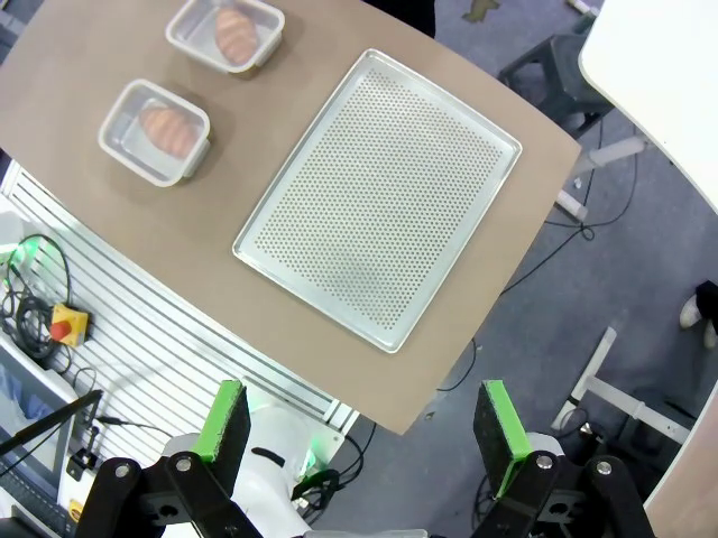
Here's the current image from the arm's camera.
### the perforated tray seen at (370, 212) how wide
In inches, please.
Around 12.0 in across.

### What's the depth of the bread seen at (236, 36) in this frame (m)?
Approximately 0.568 m.

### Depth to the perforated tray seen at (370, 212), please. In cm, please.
It's about 62.5 cm away.

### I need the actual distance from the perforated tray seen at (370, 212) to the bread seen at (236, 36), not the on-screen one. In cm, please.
They're about 37.5 cm apart.

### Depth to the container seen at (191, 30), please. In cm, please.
It's roughly 58.8 cm from the lens.

